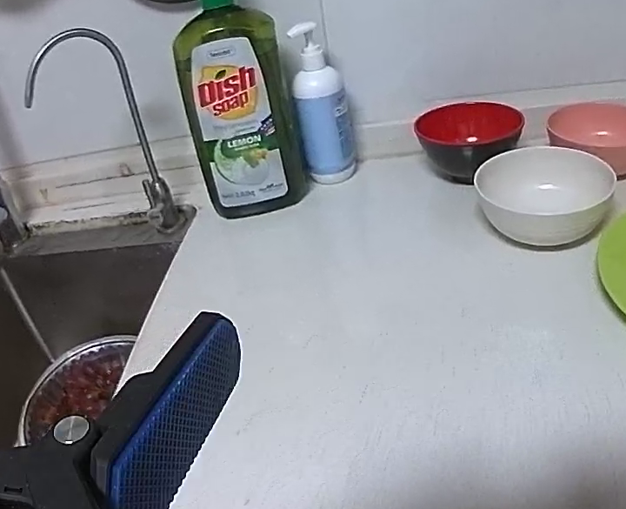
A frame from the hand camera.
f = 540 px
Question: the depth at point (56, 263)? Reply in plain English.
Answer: The camera is separated from point (56, 263) by 0.653 metres.

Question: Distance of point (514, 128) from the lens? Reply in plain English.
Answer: The distance between the lens and point (514, 128) is 0.529 metres.

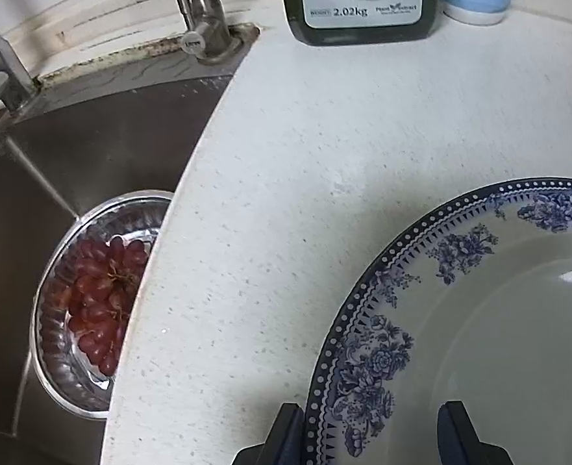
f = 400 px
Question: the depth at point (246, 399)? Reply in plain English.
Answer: The camera is separated from point (246, 399) by 0.142 metres.

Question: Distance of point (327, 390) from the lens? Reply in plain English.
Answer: The distance between the lens and point (327, 390) is 0.112 metres.

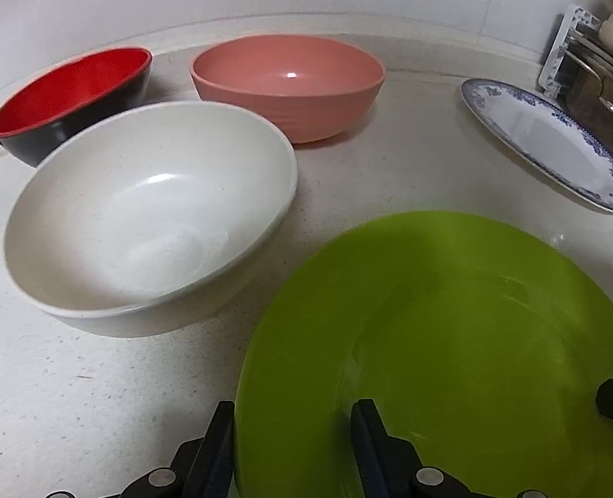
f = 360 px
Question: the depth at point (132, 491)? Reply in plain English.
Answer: The camera is separated from point (132, 491) by 0.060 metres.

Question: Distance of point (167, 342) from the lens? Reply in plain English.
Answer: The distance between the lens and point (167, 342) is 0.140 metres.

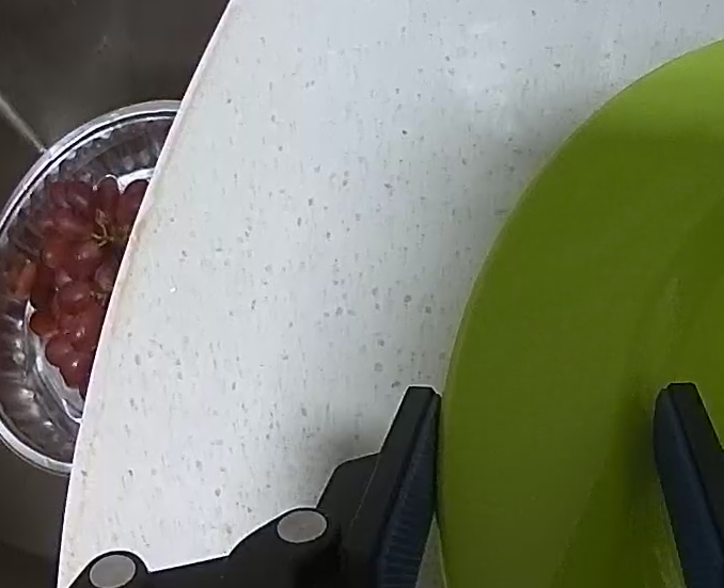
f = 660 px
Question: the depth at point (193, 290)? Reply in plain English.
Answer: The camera is separated from point (193, 290) by 0.165 metres.

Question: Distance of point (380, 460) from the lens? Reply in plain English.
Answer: The distance between the lens and point (380, 460) is 0.099 metres.

